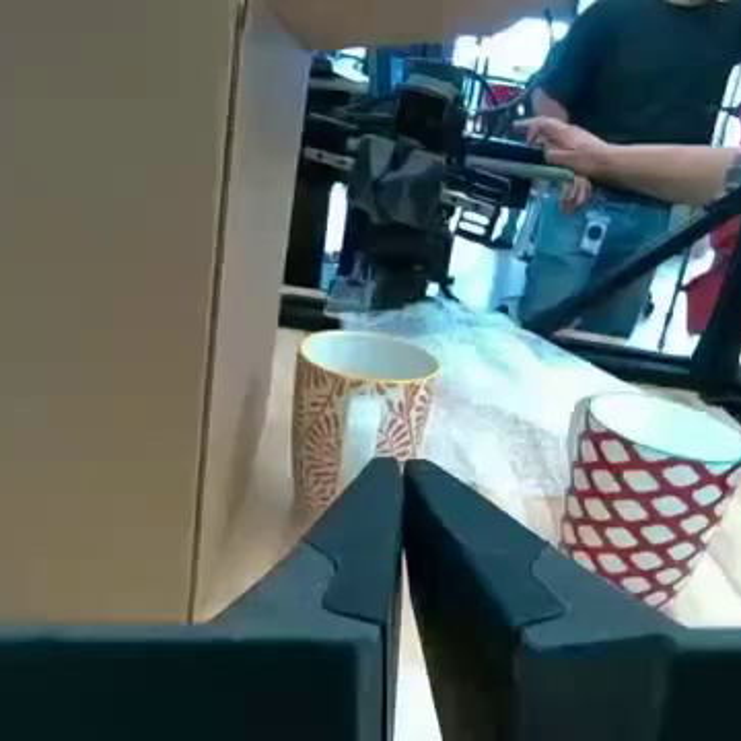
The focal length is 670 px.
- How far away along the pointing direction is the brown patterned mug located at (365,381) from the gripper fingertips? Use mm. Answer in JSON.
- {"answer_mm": 214}
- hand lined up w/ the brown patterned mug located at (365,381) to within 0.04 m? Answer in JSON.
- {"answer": false}
